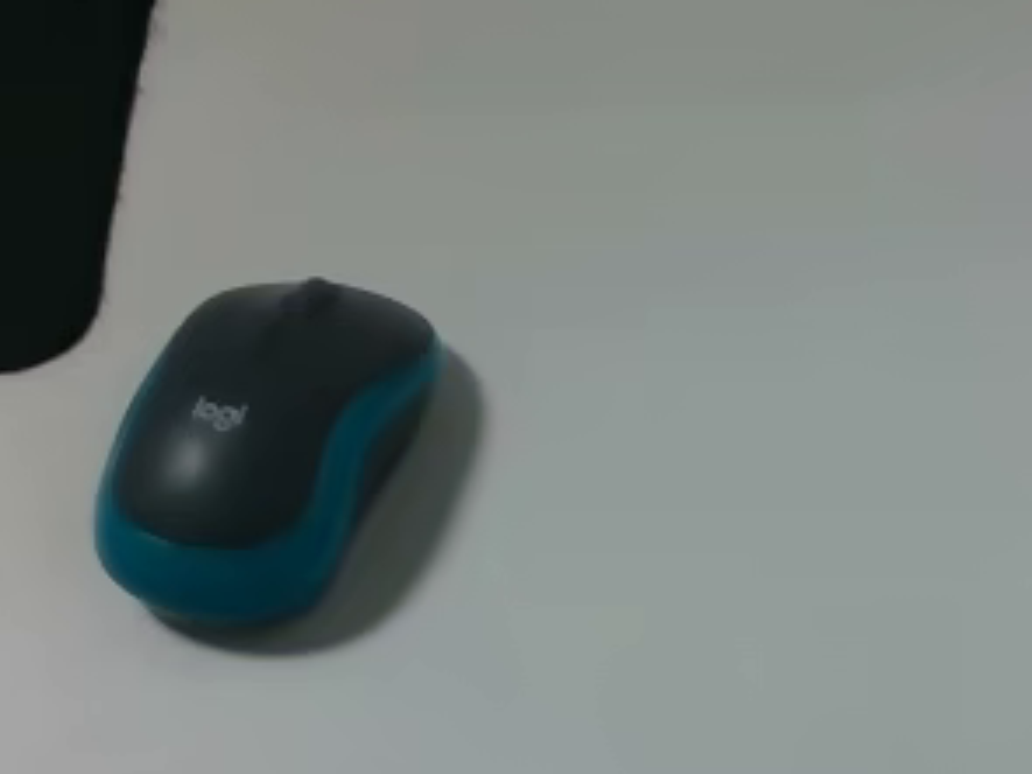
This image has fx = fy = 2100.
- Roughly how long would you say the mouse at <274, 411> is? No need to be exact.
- About 8 centimeters.
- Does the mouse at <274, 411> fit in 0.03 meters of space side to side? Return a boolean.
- False
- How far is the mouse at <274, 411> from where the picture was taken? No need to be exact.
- About 43 centimeters.
